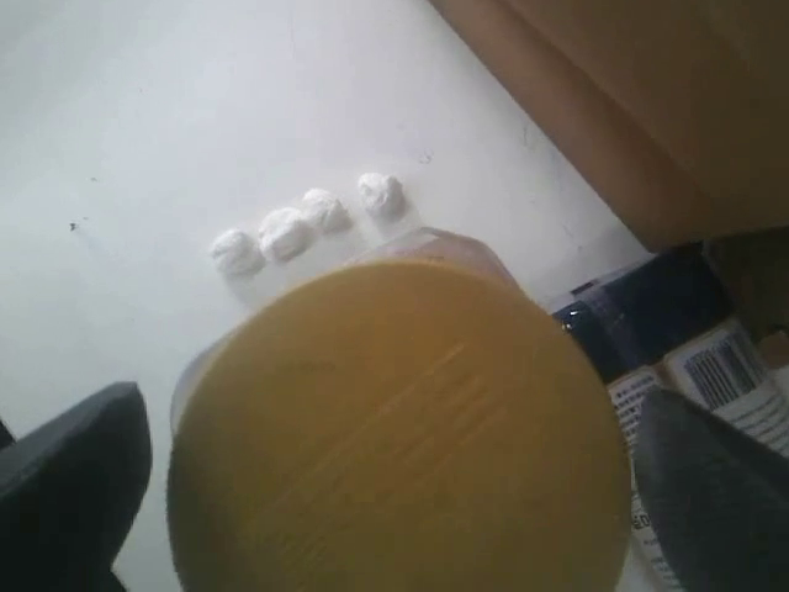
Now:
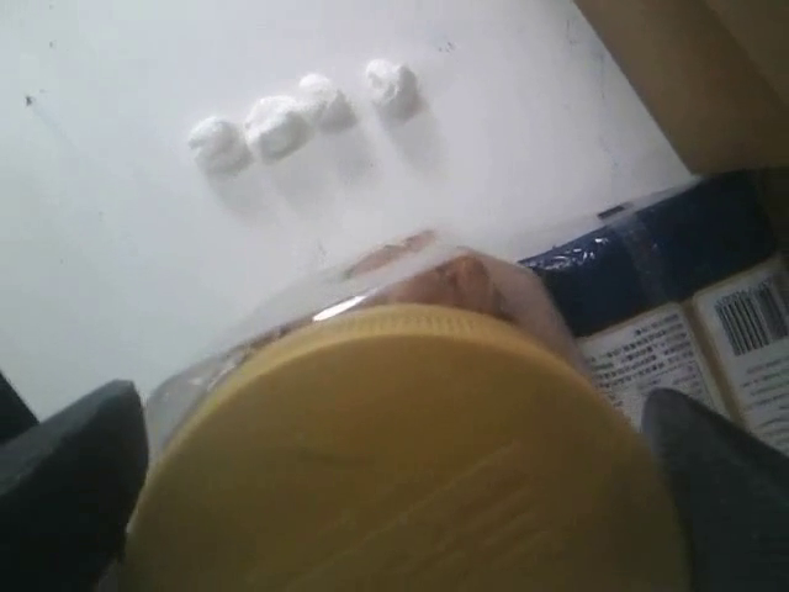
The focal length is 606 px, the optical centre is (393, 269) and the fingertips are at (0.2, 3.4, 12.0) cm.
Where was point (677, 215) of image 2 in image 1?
[638, 286]
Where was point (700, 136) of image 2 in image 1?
[645, 214]
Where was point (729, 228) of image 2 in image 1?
[686, 295]
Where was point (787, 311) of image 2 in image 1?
[749, 366]
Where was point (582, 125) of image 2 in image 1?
[547, 215]
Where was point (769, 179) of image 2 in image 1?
[716, 250]
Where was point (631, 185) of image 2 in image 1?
[596, 264]
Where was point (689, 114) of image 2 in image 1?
[633, 198]
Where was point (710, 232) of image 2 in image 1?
[670, 299]
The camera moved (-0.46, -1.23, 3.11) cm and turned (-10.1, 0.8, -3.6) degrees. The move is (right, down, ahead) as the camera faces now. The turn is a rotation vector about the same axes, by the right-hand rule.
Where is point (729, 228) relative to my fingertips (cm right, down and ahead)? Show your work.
Match in image 1: (686, 295)
Lens distortion: small
Without the rotation = (686, 295) rotated by (10.1, -0.8, 3.6) degrees = (678, 206)
Parallax in x = 678 - 729 = -51 px
Pixels from centre = 678 - 393 = 285 px
Depth = (focal length × move right - pixels from centre × move ahead) / parallax = (606 × (-0.46) - 285 × 3.11) / (-51) = (-278.76 - 886.35) / (-51) = -1165.11 / (-51) = 22.8 cm
Right of the camera ≈ 12.5 cm
Down from the camera ≈ -1.5 cm
From the fingertips = (right, down, depth) - fingertips = (12.5, -1.5, 22.8) - (0.2, 3.4, 12.0) = (12.3, -4.9, 10.8) cm
Between the fingers? no
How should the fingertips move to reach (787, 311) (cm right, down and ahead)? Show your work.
Match in image 1: (749, 366)
Lens distortion: small
Without the rotation = (749, 366) rotated by (10.1, -0.8, 3.6) degrees = (729, 279)
Parallax in x = 729 - 787 = -58 px
Pixels from centre = 729 - 393 = 336 px
Depth = (focal length × move right - pixels from centre × move ahead) / parallax = (606 × (-0.46) - 336 × 3.11) / (-58) = (-278.76 - 1044.96) / (-58) = -1323.72 / (-58) = 22.8 cm
Right of the camera ≈ 14.6 cm
Down from the camera ≈ 1.6 cm
From the fingertips = (right, down, depth) - fingertips = (14.6, 1.6, 22.8) - (0.2, 3.4, 12.0) = (14.4, -1.8, 10.8) cm
Between the fingers? no
